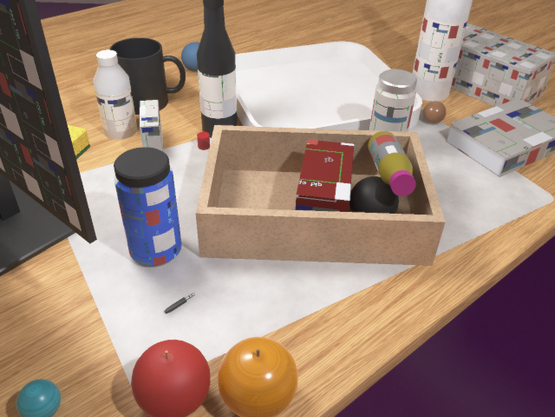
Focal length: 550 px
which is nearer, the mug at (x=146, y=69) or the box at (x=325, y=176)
The box
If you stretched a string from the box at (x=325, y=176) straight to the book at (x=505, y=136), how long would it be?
356 mm
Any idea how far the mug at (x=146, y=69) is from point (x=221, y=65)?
162 mm
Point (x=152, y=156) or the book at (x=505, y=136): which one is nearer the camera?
Point (x=152, y=156)
